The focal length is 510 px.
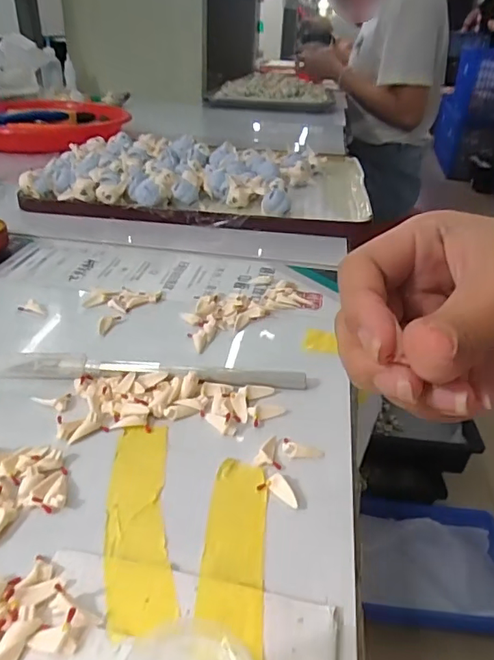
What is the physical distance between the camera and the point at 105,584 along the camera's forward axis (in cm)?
15.4

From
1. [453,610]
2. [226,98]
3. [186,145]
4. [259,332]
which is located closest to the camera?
[259,332]

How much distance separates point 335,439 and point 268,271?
16.5 cm

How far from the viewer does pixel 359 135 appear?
50.26 inches

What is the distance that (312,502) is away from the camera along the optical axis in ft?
0.61

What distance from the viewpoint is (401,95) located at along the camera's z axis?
3.875 ft

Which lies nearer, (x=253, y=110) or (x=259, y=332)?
(x=259, y=332)

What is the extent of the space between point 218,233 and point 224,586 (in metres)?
0.30

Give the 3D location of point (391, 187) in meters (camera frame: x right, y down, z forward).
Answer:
(0.385, -0.379, 1.350)

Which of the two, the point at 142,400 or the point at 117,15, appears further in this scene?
the point at 117,15

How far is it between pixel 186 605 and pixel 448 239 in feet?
0.49

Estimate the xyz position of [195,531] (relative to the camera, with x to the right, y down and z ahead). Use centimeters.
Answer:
(-1.7, 6.9, 17.4)

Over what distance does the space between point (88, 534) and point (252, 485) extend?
0.197 ft

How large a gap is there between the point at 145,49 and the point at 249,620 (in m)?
1.15

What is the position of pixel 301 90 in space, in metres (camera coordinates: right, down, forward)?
(0.107, -0.466, 0.991)

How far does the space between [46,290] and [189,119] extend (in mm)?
790

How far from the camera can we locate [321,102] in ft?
3.26

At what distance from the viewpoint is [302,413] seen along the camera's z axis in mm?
229

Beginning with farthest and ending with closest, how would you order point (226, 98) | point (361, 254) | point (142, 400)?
point (226, 98) > point (142, 400) > point (361, 254)

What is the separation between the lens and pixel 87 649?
0.14 meters

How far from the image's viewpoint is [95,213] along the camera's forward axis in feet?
1.38

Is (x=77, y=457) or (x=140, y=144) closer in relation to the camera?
(x=77, y=457)

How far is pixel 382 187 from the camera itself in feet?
4.39
